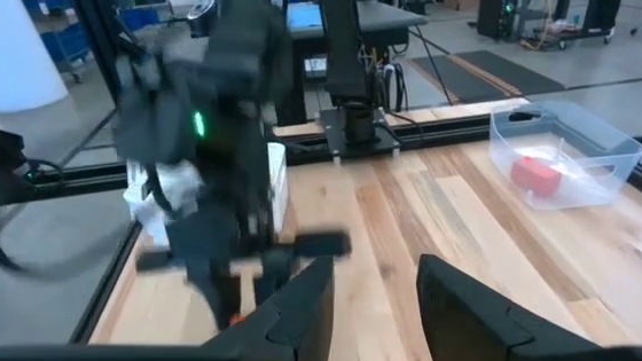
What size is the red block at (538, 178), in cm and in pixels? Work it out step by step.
True size ≈ 6.9 cm
Opposite edges: (512, 165), (557, 187)
Size in the image = sqrt((557 - 512)^2 + (187 - 165)^2) = 50 px
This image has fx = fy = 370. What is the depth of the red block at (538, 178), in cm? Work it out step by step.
Distance = focal length * true size / size in the image = 370 * 6.9 / 50 = 51.1 cm
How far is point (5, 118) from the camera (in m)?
3.324
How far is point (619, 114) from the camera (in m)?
2.905
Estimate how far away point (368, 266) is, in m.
0.446
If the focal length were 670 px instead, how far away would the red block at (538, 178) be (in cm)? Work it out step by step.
Distance = focal length * true size / size in the image = 670 * 6.9 / 50 = 92.5 cm
